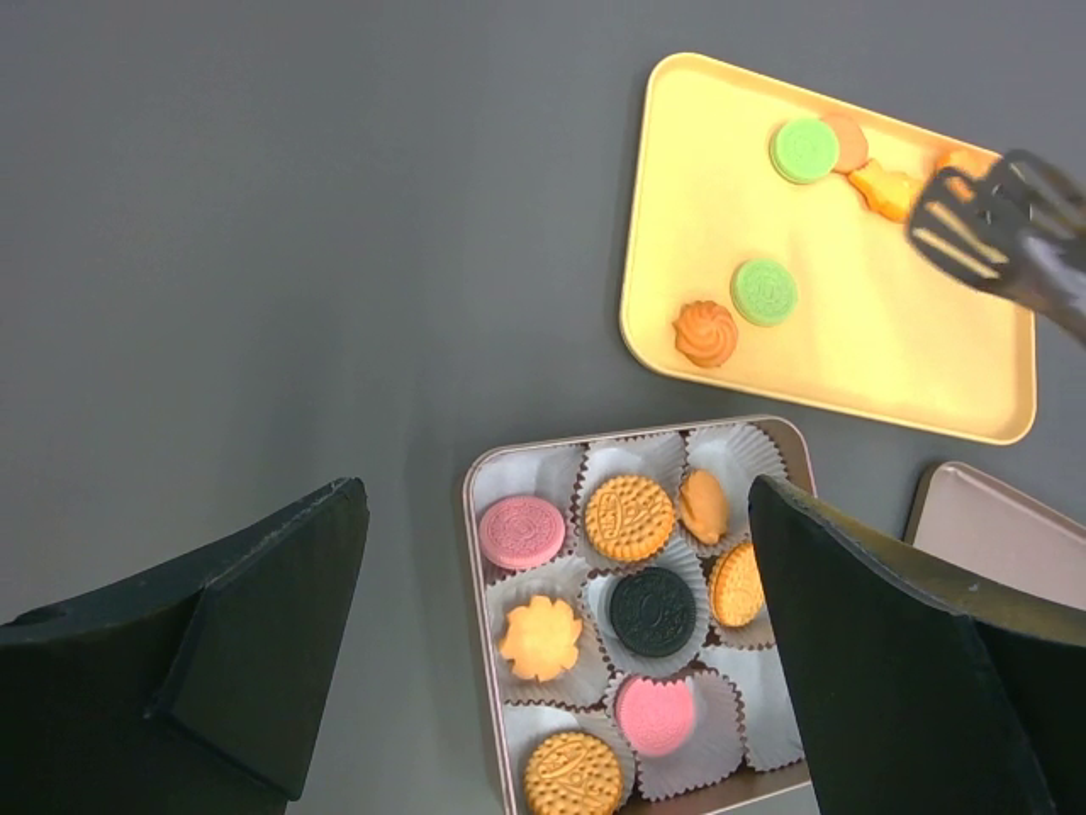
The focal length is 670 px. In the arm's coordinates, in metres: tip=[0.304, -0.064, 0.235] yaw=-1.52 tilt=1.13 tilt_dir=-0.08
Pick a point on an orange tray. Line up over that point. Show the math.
Orange tray: pixel (888, 340)
Where the gripper would land: (451, 536)
Gap right in the image: about 0.288 m
Gap up in the image: about 0.135 m
Image right, in the arm's axes = (cos(yaw), sin(yaw)) = (cos(-1.52), sin(-1.52)) = (0.051, -0.999)
Image up, in the arm's axes = (-sin(yaw), cos(yaw)) = (0.999, 0.051)
Move = gap right * image right + gap up * image up = 0.288 * (0.051, -0.999) + 0.135 * (0.999, 0.051) = (0.150, -0.281) m
Target = tip + move = (0.304, -0.064) + (0.150, -0.281) = (0.454, -0.345) m
Length of the move = sqrt(0.150^2 + (-0.281)^2) = 0.319 m
Already lined up (within 0.02 m)? 0.319 >= 0.02, so no
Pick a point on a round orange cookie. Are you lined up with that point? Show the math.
Round orange cookie: pixel (632, 513)
Where the gripper would land: (451, 536)
Gap right in the image: about 0.093 m
Gap up in the image: about 0.012 m
Image right, in the arm's axes = (cos(yaw), sin(yaw)) = (cos(-1.52), sin(-1.52)) = (0.051, -0.999)
Image up, in the arm's axes = (-sin(yaw), cos(yaw)) = (0.999, 0.051)
Move = gap right * image right + gap up * image up = 0.093 * (0.051, -0.999) + 0.012 * (0.999, 0.051) = (0.017, -0.092) m
Target = tip + move = (0.304, -0.064) + (0.017, -0.092) = (0.321, -0.156) m
Length of the move = sqrt(0.017^2 + (-0.092)^2) = 0.094 m
Lined up (within 0.02 m)? 0.094 >= 0.02, so no
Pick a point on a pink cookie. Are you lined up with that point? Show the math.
Pink cookie: pixel (654, 712)
Where the gripper would land: (451, 536)
Gap right in the image: about 0.105 m
Gap up in the image: about -0.087 m
Image right, in the arm's axes = (cos(yaw), sin(yaw)) = (cos(-1.52), sin(-1.52)) = (0.051, -0.999)
Image up, in the arm's axes = (-sin(yaw), cos(yaw)) = (0.999, 0.051)
Move = gap right * image right + gap up * image up = 0.105 * (0.051, -0.999) + (-0.087) * (0.999, 0.051) = (-0.082, -0.109) m
Target = tip + move = (0.304, -0.064) + (-0.082, -0.109) = (0.222, -0.173) m
Length of the move = sqrt((-0.082)^2 + (-0.109)^2) = 0.136 m
Lined up (within 0.02 m)? 0.136 >= 0.02, so no
